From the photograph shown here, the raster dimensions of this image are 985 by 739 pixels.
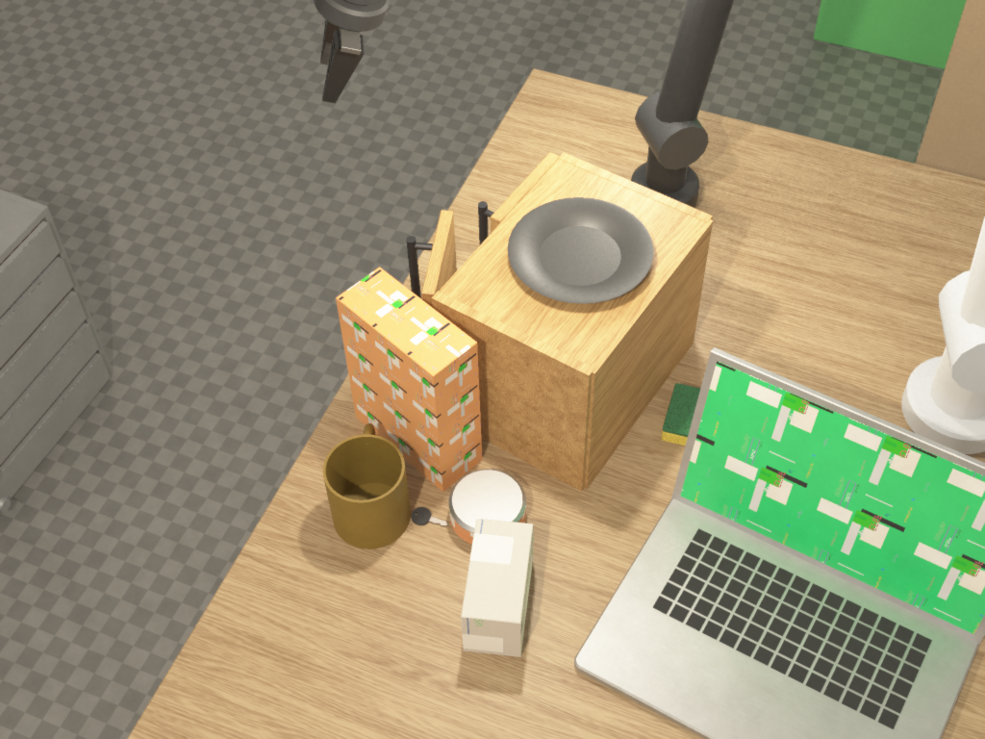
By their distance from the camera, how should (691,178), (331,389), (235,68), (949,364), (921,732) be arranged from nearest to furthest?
(921,732)
(949,364)
(691,178)
(331,389)
(235,68)

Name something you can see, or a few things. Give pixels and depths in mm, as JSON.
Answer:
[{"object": "key", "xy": [425, 518], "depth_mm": 1463}, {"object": "mug", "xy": [365, 479], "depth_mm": 1486}]

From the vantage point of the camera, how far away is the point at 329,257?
114.51 inches

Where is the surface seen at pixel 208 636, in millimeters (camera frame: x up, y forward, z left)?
(-280, 1382, 298)

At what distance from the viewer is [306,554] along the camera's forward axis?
144.1cm

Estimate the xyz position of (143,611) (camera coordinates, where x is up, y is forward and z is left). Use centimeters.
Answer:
(-43.5, 237.6, 62.8)

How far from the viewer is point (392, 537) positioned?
1441mm

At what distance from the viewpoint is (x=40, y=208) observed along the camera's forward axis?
2.339 meters

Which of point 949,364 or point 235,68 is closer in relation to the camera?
point 949,364

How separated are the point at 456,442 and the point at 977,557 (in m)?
0.546

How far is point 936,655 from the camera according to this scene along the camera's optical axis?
1.341 metres

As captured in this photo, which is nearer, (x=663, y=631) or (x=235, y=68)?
(x=663, y=631)

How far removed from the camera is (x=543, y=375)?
1367 millimetres

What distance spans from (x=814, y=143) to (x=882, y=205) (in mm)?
142

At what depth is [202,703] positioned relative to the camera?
1336 mm

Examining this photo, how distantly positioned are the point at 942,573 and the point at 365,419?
65.3 cm

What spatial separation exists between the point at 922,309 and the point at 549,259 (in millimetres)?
529

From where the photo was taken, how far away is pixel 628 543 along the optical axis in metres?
1.443
